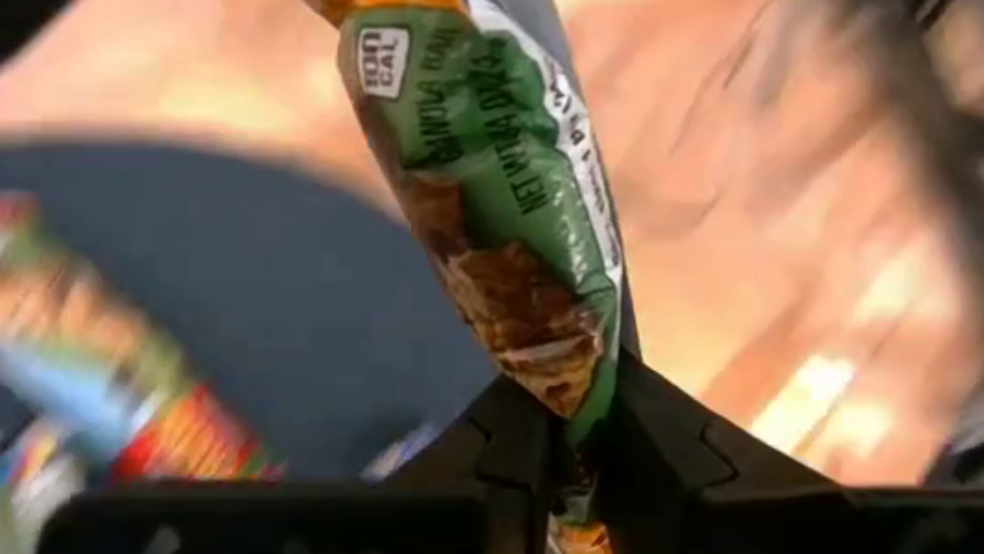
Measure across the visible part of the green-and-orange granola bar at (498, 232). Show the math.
Physical size: about 2.3 cm
Edges: (435, 264), (605, 181)
Size in the image = sqrt((605 - 435)^2 + (264 - 181)^2) = 189 px
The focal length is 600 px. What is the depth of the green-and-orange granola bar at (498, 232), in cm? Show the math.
Distance = focal length * physical size / size in the image = 600 * 2.3 / 189 = 7.3 cm
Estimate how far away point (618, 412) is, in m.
0.080
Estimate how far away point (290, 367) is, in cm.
23.8
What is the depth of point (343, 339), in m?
0.250
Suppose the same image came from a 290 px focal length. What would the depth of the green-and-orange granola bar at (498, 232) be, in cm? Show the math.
Distance = focal length * physical size / size in the image = 290 * 2.3 / 189 = 3.5 cm
